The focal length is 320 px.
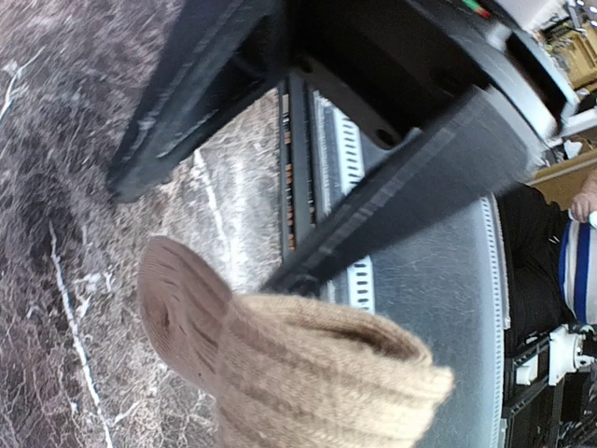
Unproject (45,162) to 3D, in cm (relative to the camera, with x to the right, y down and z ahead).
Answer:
(-24.4, -6.2, 24.9)

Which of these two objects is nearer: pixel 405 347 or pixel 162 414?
pixel 405 347

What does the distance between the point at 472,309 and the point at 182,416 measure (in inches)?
19.22

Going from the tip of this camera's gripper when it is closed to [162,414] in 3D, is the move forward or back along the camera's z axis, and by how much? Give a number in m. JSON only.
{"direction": "forward", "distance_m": 0.159}

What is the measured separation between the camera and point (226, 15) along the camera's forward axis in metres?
0.058

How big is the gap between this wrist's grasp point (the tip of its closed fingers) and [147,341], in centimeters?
22.6

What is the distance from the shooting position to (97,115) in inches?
11.16

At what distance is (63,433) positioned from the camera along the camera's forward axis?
201 millimetres

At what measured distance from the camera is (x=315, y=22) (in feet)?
0.280

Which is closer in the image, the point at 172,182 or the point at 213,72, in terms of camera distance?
the point at 213,72

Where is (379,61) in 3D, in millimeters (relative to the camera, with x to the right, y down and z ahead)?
(26, -48, 83)

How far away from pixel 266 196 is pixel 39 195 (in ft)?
0.798

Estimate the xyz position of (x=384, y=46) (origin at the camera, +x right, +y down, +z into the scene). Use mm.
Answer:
(23, -44, 68)

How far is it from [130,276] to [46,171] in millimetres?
138

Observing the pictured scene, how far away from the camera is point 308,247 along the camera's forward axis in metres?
0.071

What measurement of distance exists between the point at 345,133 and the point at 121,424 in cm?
42.8

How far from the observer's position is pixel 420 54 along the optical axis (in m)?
0.062

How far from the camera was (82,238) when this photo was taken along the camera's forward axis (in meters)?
0.256

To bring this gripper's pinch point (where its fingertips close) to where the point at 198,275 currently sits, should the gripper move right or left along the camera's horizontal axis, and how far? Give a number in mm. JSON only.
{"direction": "left", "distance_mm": 28}

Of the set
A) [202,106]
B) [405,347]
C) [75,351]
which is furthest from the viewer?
[75,351]

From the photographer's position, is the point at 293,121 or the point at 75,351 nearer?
the point at 75,351

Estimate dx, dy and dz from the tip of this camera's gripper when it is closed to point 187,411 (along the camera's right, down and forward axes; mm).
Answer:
(-103, 126, 171)

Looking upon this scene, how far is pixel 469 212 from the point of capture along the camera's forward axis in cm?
54.8

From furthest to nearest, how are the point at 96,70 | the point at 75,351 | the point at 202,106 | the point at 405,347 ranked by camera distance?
the point at 96,70
the point at 75,351
the point at 202,106
the point at 405,347

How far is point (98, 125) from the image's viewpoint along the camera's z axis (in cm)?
28.3

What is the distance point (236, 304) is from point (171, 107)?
4.9 centimetres

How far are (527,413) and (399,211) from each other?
938 millimetres
